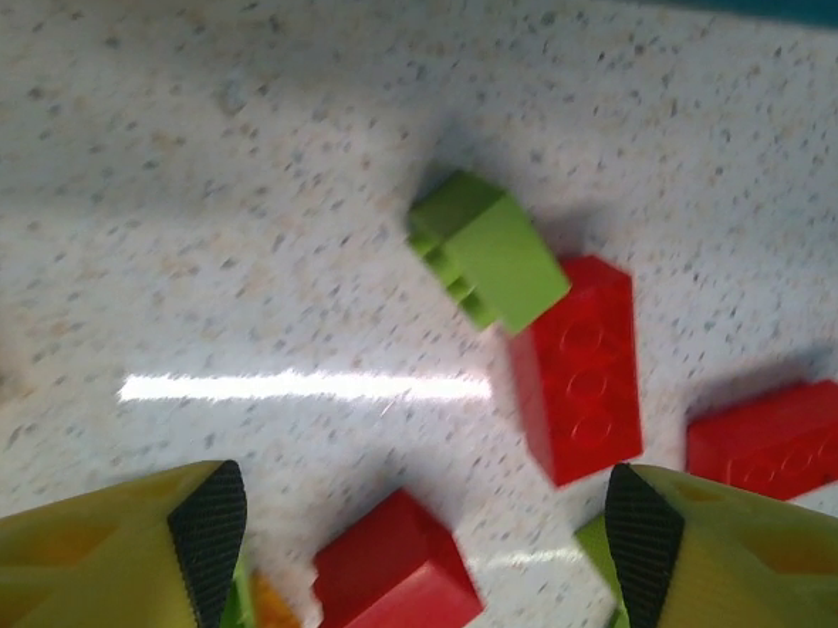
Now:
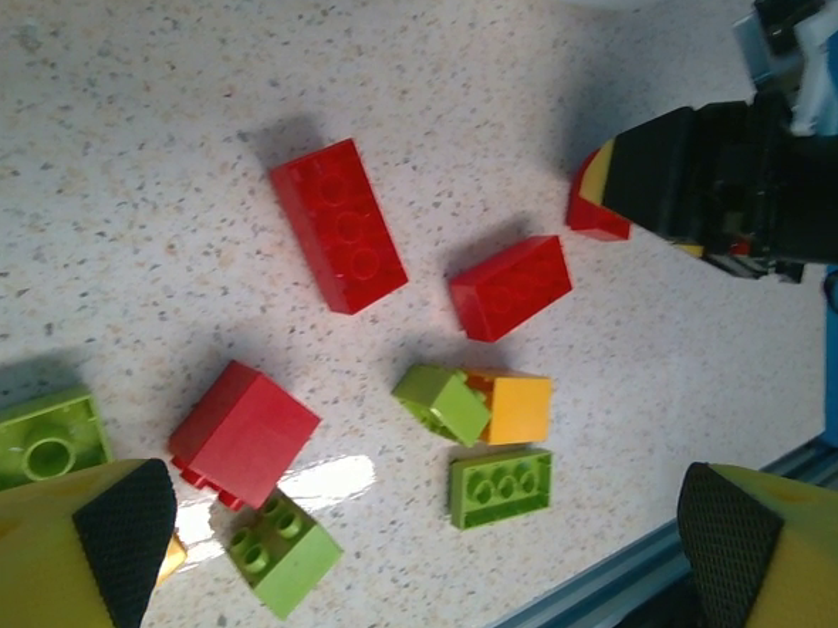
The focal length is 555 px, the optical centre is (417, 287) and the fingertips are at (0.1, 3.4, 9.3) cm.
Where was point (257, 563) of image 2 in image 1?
out of view
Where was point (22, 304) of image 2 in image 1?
[185, 414]
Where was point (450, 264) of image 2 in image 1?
[699, 400]
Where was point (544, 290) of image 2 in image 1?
[826, 466]
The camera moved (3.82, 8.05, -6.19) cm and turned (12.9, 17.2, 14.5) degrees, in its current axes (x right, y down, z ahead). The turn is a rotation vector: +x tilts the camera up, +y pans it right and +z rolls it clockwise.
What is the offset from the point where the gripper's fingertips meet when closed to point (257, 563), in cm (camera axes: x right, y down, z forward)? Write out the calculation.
Same point in image 1: out of view, so can't triangulate
Estimated depth ≈ 19.7 cm
Right of the camera = (x - centre x) · depth / focal length = (257 - 417) · 19.7 / 555 = -5.7 cm
Down from the camera = (y - centre y) · depth / focal length = (563 - 287) · 19.7 / 555 = 9.8 cm
Offset = (right, down, depth) - fingertips = (-5.7, 9.8, 19.7) - (0.1, 3.4, 9.3) = (-5.8, 6.4, 10.4) cm
Would closing now pinch that exact spot? no
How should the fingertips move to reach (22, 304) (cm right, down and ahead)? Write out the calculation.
Same point in image 1: (185, 414)
Lens distortion: small
Corrected for the turn = (185, 414) rotated by (-12.9, -17.2, -14.5) degrees = (-12, 697)
Disparity in y = 697 - 304 = 393 px
Pixels from centre = 697 - 287 = 410 px
Depth = (focal length · move down - pixels from centre · move ahead) / disparity = (555 · 8.05 - 410 · (-6.19)) / 393 = (4467.75 - (-2537.9)) / 393 = 7005.65 / 393 = 17.8 cm
Right of the camera ≈ -12.9 cm
Down from the camera ≈ 0.6 cm
Offset = (right, down, depth) - fingertips = (-12.9, 0.6, 17.8) - (0.1, 3.4, 9.3) = (-13.0, -2.8, 8.5) cm
Would closing now pinch that exact spot? no
